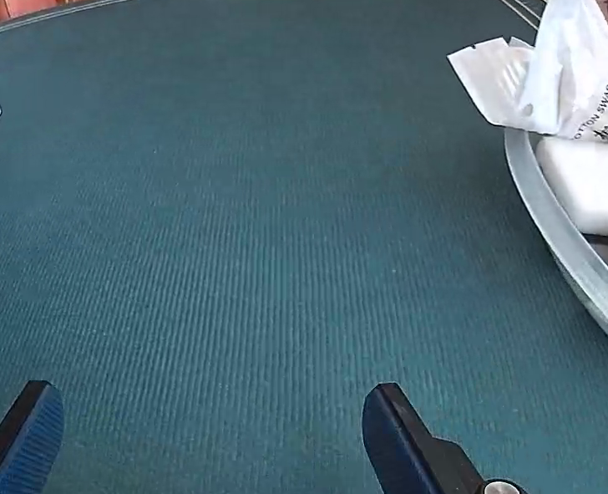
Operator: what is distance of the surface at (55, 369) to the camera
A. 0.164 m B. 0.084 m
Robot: A.
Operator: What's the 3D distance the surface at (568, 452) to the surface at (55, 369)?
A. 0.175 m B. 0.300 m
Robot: A.
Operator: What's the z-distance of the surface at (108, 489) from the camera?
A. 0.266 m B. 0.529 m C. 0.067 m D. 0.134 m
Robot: D.
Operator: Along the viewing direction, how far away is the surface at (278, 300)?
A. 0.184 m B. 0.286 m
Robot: A.
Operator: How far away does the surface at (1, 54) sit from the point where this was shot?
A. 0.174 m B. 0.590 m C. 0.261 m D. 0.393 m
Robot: D.
